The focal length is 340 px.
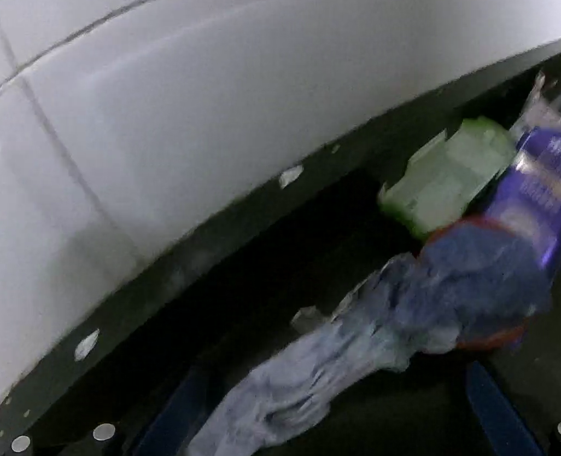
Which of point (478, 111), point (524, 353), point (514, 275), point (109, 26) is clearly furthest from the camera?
point (478, 111)

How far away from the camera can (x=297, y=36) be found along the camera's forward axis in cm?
8.8

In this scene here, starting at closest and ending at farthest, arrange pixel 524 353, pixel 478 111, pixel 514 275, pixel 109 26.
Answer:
pixel 109 26 < pixel 514 275 < pixel 524 353 < pixel 478 111

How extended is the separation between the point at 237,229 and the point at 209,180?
1.8 cm

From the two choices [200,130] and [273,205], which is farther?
[273,205]

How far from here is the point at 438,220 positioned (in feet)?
0.394

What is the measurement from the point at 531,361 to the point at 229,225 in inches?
4.99

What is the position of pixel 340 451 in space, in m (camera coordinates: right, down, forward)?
(0.018, 0.074, 0.093)

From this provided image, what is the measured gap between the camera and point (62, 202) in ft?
0.237

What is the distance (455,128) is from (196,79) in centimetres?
12.7

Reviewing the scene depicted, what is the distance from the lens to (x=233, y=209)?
0.113 m

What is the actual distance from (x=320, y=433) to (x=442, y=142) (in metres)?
0.136

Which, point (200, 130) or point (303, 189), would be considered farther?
point (303, 189)

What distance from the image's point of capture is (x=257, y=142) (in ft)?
0.345

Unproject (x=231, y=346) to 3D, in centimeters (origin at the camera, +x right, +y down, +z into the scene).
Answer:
(-2.0, 4.5, 12.2)

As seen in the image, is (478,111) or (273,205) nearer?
(273,205)

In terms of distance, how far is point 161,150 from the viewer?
85 mm

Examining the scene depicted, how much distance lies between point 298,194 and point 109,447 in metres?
0.096

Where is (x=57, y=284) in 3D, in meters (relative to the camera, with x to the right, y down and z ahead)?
(-0.067, 0.014, 0.083)

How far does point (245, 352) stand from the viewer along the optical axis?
4.74 inches

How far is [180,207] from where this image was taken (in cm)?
10.0

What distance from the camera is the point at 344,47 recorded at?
10.0cm

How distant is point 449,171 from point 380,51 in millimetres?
61
